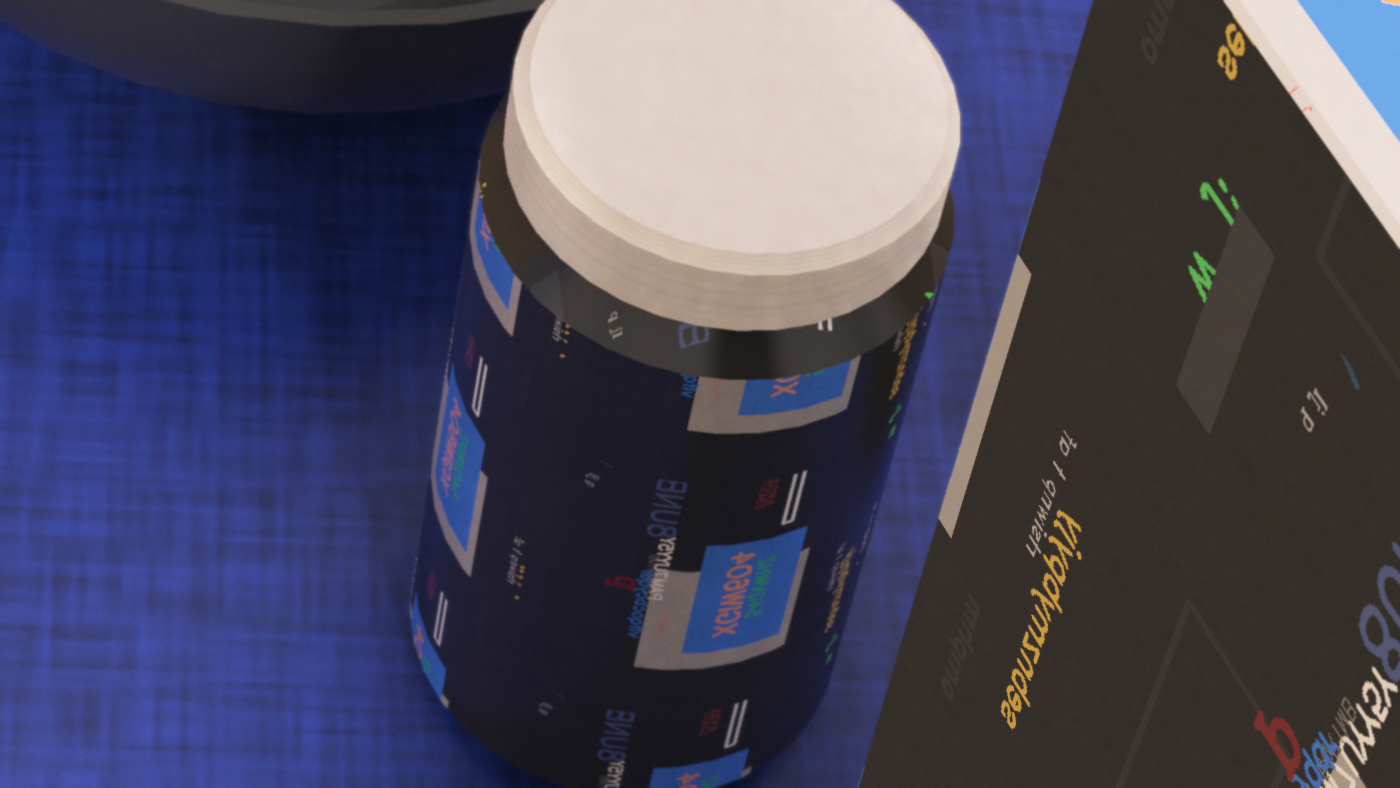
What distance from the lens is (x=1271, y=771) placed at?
42.4cm

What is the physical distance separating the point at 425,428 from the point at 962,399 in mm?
86

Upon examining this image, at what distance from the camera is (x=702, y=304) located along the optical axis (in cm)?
60.2

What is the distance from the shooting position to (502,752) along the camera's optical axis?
0.685m

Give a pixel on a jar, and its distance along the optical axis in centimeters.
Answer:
(679, 377), 61.0 centimeters

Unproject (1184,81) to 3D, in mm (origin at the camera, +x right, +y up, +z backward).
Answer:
(41, 27, -405)

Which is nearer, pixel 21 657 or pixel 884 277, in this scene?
pixel 884 277

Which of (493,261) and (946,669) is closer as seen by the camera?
(946,669)

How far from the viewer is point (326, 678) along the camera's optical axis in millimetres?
698

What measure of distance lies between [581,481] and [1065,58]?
0.194m

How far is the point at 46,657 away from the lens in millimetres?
693

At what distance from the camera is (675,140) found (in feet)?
1.992

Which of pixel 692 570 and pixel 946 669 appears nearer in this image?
pixel 946 669

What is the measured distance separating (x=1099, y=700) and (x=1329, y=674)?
0.045 metres

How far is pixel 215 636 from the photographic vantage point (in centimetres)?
70.0

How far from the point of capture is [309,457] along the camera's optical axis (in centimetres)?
72.3

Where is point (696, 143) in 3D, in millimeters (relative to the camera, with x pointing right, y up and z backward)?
(0, 32, -607)

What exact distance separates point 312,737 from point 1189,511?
0.287m
